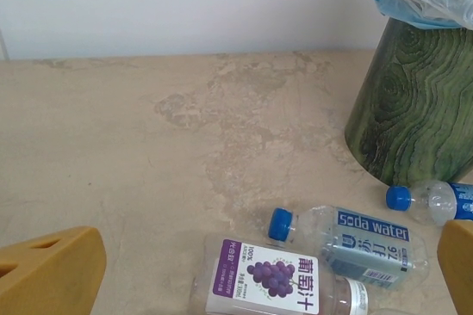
Query: If a horizontal line swept up the image from its bottom edge, which would it touch first, the purple grape-label bottle near (269,282) or the small blue-label bottle near (445,201)?
Result: the purple grape-label bottle
Query: Is it true that the small blue-label bottle near (445,201) is anywhere but the left half of the image?
Result: yes
Query: Asked to hand over the left-hand one of the two as seen in the picture, which would you give, the purple grape-label bottle near (269,282) or the small blue-label bottle near (445,201)?
Result: the purple grape-label bottle
Query: If the photo is revealed on screen with an upward wipe, which of the small blue-label bottle near (445,201) or the purple grape-label bottle near (269,282) shows up first?
Result: the purple grape-label bottle
